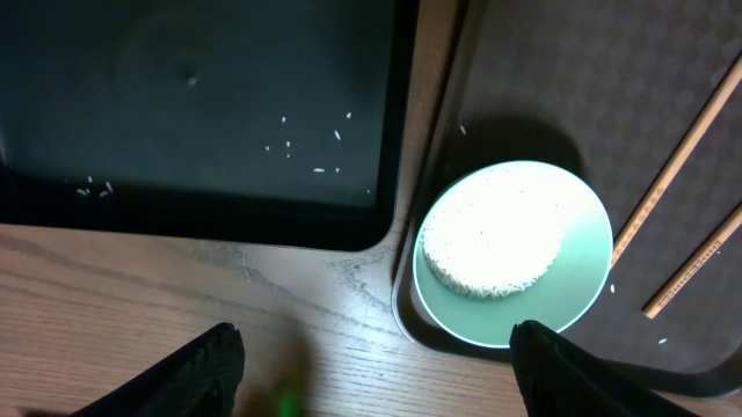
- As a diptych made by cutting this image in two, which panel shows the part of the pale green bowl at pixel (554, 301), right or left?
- right
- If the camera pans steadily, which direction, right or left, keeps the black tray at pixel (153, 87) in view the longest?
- left
